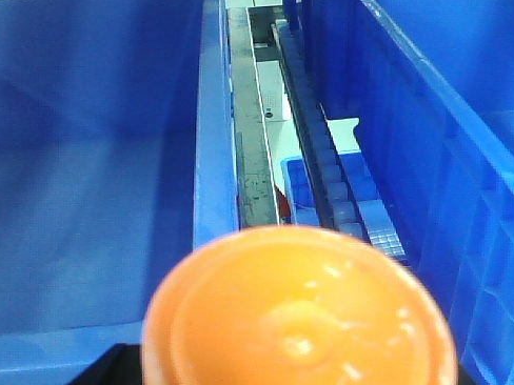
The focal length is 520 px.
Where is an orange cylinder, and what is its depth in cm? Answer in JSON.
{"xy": [299, 345], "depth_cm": 7.8}
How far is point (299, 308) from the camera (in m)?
0.082
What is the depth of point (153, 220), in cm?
50.7
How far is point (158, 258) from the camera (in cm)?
46.6
